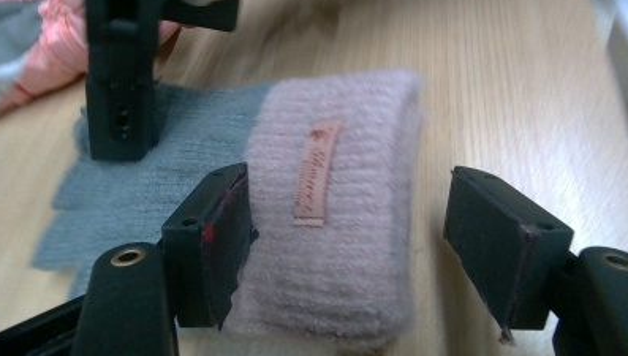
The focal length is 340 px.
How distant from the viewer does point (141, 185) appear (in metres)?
0.140

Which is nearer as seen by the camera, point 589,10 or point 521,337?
point 521,337

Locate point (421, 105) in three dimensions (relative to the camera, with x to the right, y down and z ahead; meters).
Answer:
(0.044, -0.030, 0.139)

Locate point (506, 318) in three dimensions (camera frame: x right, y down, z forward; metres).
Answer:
(0.039, 0.028, 0.068)

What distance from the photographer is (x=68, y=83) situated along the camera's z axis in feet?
0.750

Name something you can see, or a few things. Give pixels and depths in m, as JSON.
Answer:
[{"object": "fuzzy pink cuff", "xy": [339, 185], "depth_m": 0.099}]

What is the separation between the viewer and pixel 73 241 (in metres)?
0.140

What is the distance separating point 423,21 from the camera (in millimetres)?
162

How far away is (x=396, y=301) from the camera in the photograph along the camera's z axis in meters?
0.087

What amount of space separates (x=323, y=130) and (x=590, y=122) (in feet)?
0.302

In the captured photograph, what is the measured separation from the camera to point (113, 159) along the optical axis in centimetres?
14.7

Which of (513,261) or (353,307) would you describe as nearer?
(513,261)

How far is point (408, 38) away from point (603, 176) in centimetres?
9.6

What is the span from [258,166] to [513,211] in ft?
0.252

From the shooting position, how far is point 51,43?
19.5cm

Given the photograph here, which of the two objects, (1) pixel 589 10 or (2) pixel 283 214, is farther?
(1) pixel 589 10

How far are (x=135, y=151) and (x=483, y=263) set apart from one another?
13.8cm

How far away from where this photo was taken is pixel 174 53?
21.1 cm
